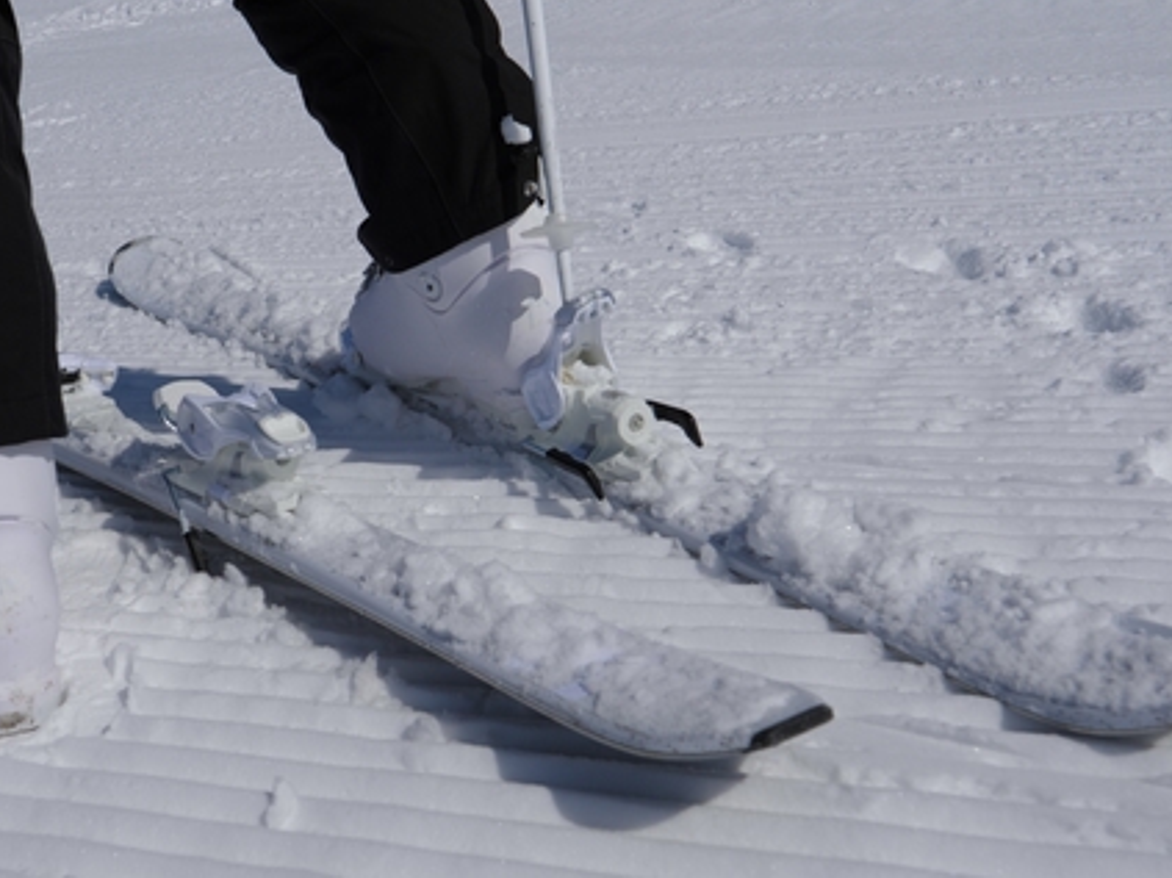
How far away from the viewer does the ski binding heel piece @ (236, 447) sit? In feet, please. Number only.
6.4

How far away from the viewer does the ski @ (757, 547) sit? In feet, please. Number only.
6.1

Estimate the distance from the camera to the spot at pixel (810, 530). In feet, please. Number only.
6.1

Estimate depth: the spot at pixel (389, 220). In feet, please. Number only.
6.8

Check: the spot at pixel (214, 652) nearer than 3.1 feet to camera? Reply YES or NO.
NO

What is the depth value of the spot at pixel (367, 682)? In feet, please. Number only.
5.7

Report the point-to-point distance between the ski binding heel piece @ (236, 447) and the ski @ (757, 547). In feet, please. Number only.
1.9

